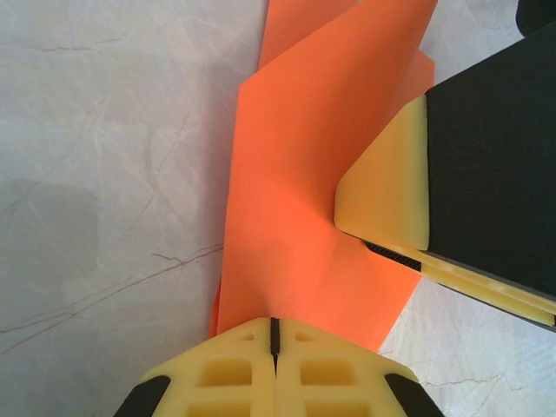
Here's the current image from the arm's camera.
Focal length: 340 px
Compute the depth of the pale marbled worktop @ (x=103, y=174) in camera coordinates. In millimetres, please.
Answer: 75
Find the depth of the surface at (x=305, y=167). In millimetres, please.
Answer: 105
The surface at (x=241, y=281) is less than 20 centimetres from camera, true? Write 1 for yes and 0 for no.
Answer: 1
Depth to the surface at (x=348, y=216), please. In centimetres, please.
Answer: 9.9
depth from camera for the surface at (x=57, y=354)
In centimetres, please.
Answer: 6.8
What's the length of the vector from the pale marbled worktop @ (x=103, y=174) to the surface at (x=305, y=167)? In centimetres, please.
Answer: 5.6
